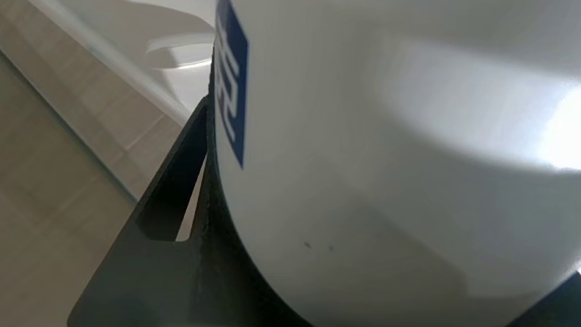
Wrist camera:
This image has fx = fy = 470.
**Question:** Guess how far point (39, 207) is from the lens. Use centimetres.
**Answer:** 41.5 centimetres

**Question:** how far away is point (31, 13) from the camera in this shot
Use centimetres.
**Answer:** 34.6 centimetres

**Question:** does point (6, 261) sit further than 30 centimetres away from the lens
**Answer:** Yes

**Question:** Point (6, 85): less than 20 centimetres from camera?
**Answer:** No

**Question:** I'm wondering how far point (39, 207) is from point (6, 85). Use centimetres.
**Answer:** 11.0 centimetres

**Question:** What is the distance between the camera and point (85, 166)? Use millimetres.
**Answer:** 385 millimetres

